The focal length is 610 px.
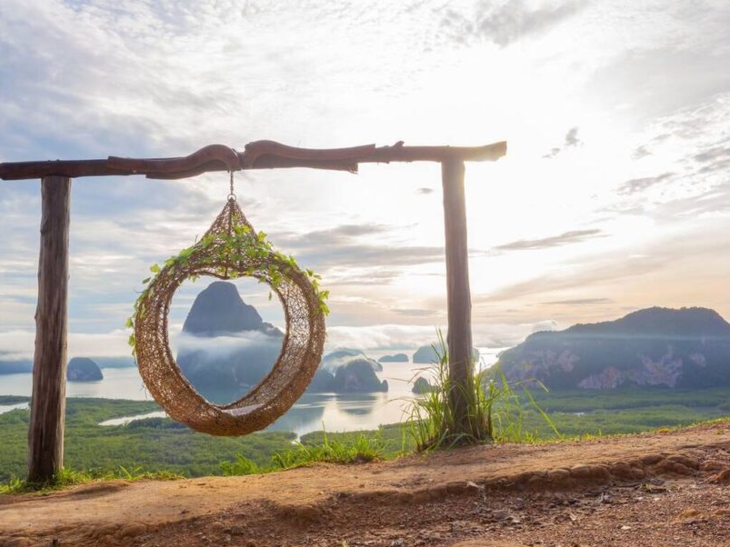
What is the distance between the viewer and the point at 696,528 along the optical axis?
2.75m

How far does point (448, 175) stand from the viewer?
5.75 metres

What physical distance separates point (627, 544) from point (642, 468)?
1.15 meters

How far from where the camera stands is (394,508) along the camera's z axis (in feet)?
11.6

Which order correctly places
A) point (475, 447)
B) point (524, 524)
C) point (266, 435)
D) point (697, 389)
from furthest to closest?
1. point (697, 389)
2. point (266, 435)
3. point (475, 447)
4. point (524, 524)

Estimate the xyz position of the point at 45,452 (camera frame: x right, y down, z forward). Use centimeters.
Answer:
(-281, 157, 529)

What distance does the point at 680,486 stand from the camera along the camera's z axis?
3406 millimetres

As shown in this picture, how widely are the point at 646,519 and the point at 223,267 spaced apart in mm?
3571

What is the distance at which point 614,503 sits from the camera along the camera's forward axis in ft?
10.8

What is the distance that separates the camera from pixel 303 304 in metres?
5.44

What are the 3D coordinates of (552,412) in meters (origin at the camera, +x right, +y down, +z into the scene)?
(17.65, 13.16, 57.19)

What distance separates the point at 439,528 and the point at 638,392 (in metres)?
81.5

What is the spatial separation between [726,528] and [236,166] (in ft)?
14.8

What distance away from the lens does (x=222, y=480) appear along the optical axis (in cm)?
460

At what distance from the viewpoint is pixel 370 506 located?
11.7ft

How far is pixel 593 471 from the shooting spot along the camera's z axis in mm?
3659

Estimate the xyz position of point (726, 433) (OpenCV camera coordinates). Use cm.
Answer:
(259, 115, 434)

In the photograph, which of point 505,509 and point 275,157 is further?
point 275,157

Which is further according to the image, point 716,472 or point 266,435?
point 266,435

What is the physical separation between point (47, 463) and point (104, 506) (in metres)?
1.60

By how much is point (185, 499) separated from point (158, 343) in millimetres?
1507

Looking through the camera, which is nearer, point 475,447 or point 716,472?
point 716,472

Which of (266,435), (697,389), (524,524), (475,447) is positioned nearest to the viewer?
(524,524)
